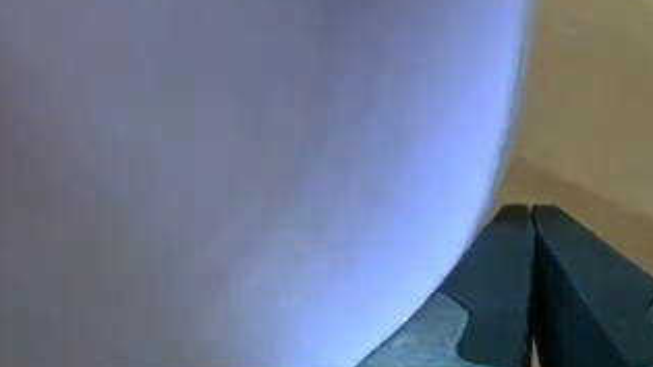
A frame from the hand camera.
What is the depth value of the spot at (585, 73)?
approximately 11.9 cm
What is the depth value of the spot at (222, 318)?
approximately 14.5 cm
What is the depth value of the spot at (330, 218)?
approximately 13.1 cm
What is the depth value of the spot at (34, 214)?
approximately 14.5 cm
